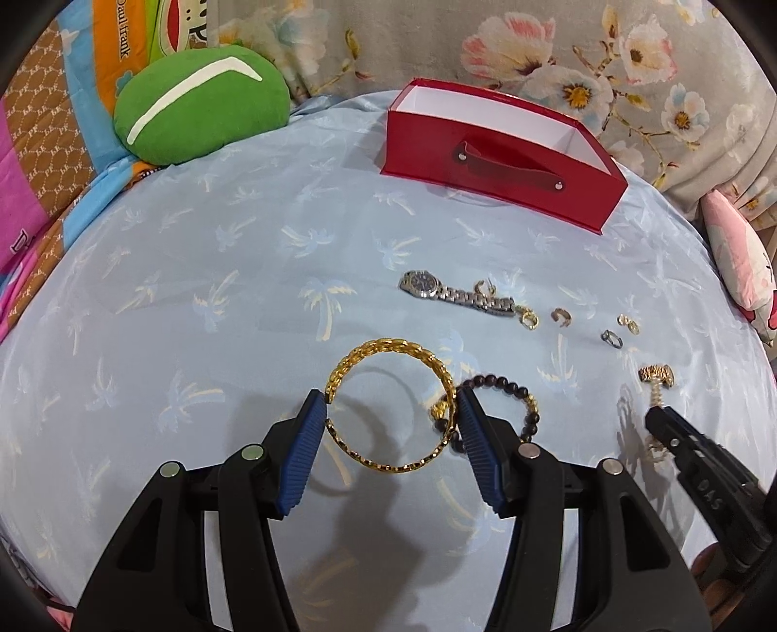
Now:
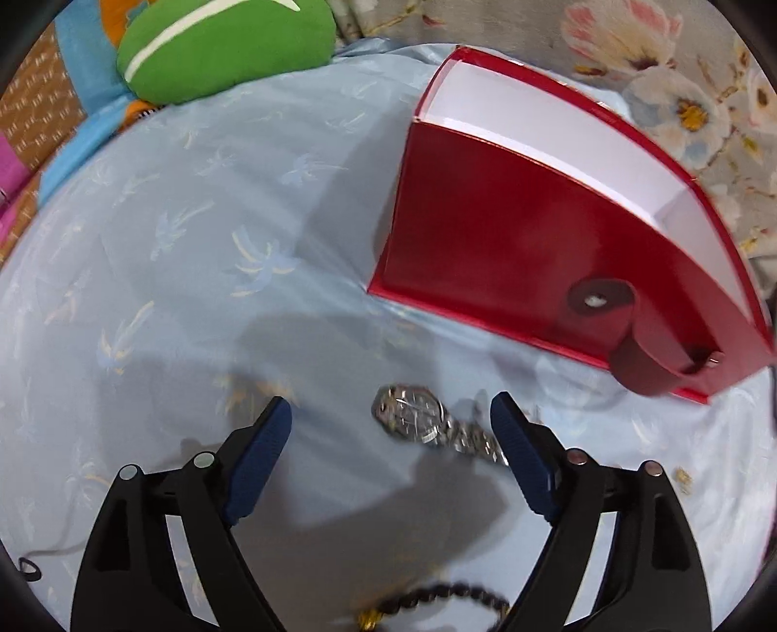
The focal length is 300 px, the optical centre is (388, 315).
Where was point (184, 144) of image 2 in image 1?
[205, 188]
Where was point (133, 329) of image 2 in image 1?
[222, 289]
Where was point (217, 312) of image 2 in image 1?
[289, 266]
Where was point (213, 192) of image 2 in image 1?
[252, 212]
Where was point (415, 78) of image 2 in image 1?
[361, 124]
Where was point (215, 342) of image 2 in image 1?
[293, 279]
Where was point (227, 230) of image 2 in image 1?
[275, 229]
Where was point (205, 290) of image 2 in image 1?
[274, 258]
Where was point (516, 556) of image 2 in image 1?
[518, 359]
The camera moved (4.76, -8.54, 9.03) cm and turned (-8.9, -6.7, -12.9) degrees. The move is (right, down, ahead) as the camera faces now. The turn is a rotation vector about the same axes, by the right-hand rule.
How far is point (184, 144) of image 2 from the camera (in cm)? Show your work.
Same point in image 1: (205, 188)
Lens distortion: too large to triangulate
Depth ≈ 20.6 cm
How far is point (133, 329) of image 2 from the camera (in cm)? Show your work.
Same point in image 1: (222, 289)
Lens distortion: too large to triangulate
Depth ≈ 12.0 cm
